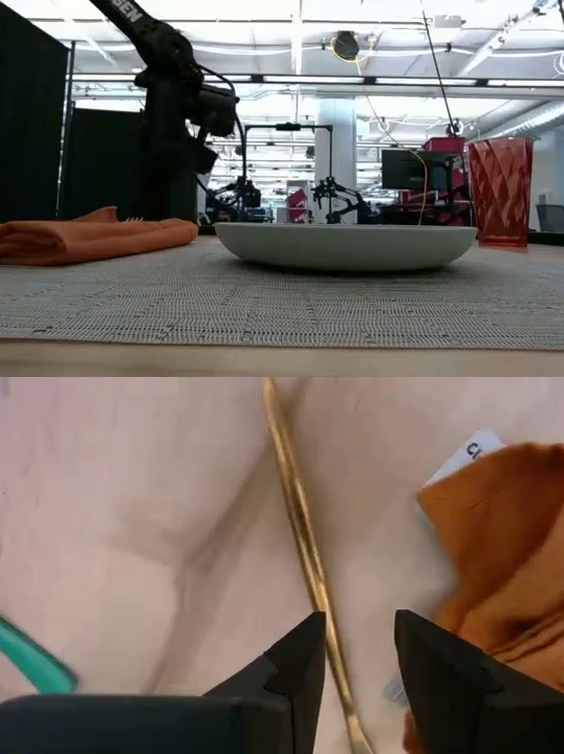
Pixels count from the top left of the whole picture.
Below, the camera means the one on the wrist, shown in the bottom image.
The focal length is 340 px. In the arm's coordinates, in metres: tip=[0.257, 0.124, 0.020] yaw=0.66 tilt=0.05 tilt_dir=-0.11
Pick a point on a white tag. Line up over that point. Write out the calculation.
White tag: pixel (476, 454)
Going straight down, the gripper lands at: (355, 595)
Offset right in the picture ≈ 0.038 m
Offset up in the picture ≈ 0.053 m
Picture right, in the arm's axes = (cos(yaw), sin(yaw)) = (cos(0.66), sin(0.66)) = (0.790, 0.613)
Picture up, in the arm's axes = (-sin(yaw), cos(yaw)) = (-0.613, 0.790)
Move = offset right * picture right + offset up * picture up = 0.038 * (0.790, 0.613) + 0.053 * (-0.613, 0.790) = (-0.002, 0.065) m
Goal = tip + move = (0.257, 0.124) + (-0.002, 0.065) = (0.255, 0.189) m
Distance to move = sqrt((-0.002)^2 + 0.065^2) = 0.065 m
Lined up before the move (within 0.02 m)? 0.065 >= 0.02, so no
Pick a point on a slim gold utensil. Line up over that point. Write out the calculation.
Slim gold utensil: pixel (303, 544)
Going straight down, the gripper lands at: (355, 595)
Offset right in the picture ≈ -0.018 m
Offset up in the picture ≈ 0.022 m
Picture right, in the arm's axes = (cos(yaw), sin(yaw)) = (cos(0.66), sin(0.66)) = (0.790, 0.613)
Picture up, in the arm's axes = (-sin(yaw), cos(yaw)) = (-0.613, 0.790)
Move = offset right * picture right + offset up * picture up = -0.018 * (0.790, 0.613) + 0.022 * (-0.613, 0.790) = (-0.028, 0.006) m
Goal = tip + move = (0.257, 0.124) + (-0.028, 0.006) = (0.229, 0.130) m
Distance to move = sqrt((-0.028)^2 + 0.006^2) = 0.029 m
Lined up before the move (within 0.02 m)? 0.029 >= 0.02, so no
